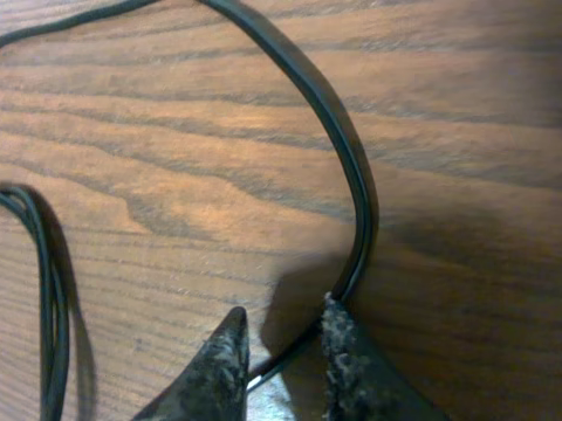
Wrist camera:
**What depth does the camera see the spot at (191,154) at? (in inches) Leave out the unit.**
4.9

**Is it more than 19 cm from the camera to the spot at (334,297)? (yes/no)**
No

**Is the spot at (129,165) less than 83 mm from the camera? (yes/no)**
No

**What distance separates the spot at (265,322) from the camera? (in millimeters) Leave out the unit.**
104

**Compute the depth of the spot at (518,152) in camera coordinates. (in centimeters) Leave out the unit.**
8.5

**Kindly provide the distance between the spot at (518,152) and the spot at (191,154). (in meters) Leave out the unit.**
0.091

